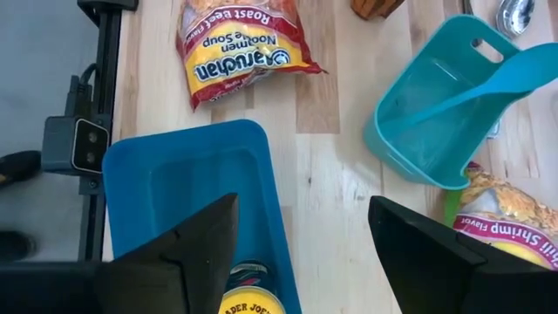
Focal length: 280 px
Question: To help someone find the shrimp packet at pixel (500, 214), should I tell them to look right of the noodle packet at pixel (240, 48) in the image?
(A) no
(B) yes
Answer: (B) yes

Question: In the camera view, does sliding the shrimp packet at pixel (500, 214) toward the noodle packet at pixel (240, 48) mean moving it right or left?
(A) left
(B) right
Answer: (A) left

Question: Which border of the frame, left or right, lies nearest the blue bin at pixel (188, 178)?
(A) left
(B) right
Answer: (A) left

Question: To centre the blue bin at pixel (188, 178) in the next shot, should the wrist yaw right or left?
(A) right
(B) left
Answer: (B) left

